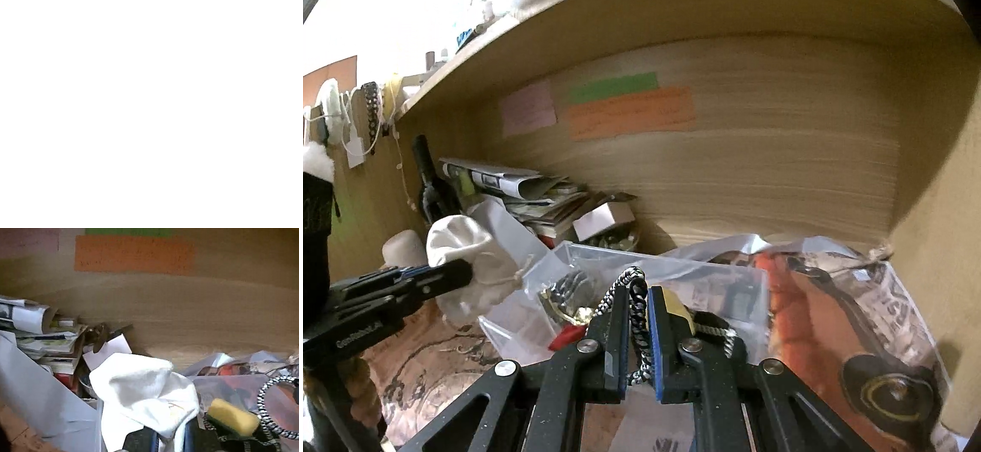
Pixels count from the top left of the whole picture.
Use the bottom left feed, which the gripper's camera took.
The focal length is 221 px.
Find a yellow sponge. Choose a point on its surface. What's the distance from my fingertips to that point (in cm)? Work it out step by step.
Where the fingertips would meet: at (171, 415), depth ≈ 13.1 cm
Yellow sponge: at (231, 416), depth ≈ 25.1 cm
Ahead = object depth - fingertip depth = 25.1 - 13.1 = 12.0 cm
Right of the fingertips ≈ 7.1 cm
Down from the fingertips ≈ 3.5 cm
Distance = sqrt(ahead^2 + right^2 + down^2) = sqrt(12.0^2 + 7.1^2 + 3.5^2) = 14.4 cm
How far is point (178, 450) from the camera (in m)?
0.105
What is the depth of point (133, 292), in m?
0.359
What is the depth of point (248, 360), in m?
0.486
